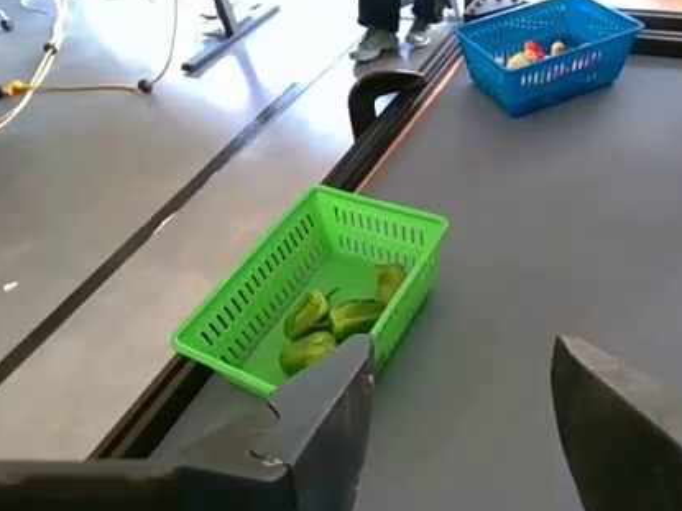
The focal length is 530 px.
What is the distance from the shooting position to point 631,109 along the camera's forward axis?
0.476 metres

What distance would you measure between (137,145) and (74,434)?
1388 mm

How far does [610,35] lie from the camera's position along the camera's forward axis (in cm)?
51.4

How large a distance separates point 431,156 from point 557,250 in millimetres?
163

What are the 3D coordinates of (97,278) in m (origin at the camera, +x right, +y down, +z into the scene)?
(-0.790, 0.077, 1.881)

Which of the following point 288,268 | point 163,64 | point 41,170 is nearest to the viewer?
point 288,268

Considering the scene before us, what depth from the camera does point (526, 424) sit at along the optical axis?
0.295 meters

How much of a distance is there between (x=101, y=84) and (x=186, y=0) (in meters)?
0.974

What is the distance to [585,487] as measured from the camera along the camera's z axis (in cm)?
8.3

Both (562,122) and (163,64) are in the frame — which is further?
(163,64)

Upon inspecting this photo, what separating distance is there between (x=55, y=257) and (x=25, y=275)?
0.346ft

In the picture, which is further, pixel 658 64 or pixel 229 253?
pixel 229 253

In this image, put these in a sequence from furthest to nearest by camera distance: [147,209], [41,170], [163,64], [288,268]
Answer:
[163,64], [41,170], [147,209], [288,268]

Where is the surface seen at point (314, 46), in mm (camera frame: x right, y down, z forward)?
(-124, -1071, 2794)

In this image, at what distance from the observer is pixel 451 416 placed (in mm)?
310

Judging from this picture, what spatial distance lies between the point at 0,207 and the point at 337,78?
149.6cm

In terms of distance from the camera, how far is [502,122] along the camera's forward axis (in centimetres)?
50.6

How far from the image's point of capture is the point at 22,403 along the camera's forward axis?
62.02 inches

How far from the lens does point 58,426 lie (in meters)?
1.489

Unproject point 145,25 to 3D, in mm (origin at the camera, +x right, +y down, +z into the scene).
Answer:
(-1165, -1393, 3437)

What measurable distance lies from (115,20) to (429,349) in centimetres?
388.6

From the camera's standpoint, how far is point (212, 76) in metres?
2.785

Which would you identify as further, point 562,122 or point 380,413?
point 562,122
